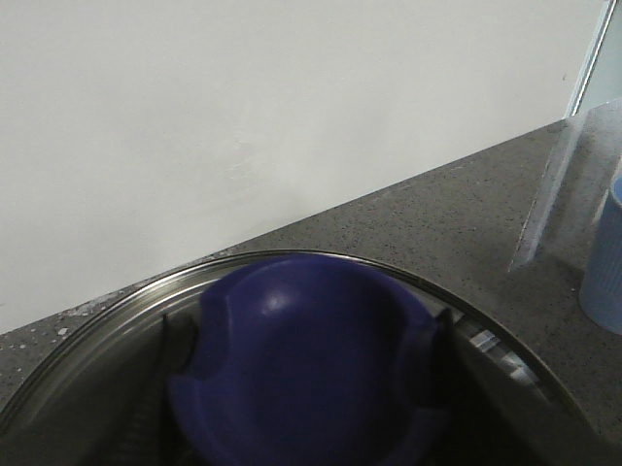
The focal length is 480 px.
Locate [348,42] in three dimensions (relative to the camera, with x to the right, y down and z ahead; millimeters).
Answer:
(31, -142, 400)

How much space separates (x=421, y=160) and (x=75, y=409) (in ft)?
1.661

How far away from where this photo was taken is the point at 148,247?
0.390 m

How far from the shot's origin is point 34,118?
0.961 feet

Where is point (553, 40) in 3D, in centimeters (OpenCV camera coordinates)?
(28.3, -20.1, 56.3)

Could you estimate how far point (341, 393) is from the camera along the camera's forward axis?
10.1cm

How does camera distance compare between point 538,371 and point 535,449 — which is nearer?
point 535,449

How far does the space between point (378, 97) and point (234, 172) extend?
156 mm

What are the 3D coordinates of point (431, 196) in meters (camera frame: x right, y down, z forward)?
(0.128, -0.016, 0.512)

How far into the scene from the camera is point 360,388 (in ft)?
0.332

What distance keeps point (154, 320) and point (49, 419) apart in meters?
0.131

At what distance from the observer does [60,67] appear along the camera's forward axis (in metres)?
0.287

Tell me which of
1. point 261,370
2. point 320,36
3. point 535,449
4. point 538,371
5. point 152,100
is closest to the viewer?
point 535,449

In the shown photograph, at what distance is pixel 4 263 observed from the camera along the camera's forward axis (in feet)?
1.073

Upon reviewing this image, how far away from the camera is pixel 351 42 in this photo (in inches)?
15.78

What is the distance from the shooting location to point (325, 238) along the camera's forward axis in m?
0.454

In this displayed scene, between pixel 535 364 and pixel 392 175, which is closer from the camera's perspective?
pixel 535 364

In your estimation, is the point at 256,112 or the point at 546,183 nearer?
the point at 256,112

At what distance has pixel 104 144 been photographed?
325mm

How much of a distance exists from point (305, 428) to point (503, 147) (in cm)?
57.4

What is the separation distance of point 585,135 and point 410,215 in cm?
30.7

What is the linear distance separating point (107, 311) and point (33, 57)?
0.175 meters

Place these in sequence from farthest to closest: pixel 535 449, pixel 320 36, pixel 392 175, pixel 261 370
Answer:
pixel 392 175 > pixel 320 36 > pixel 261 370 > pixel 535 449
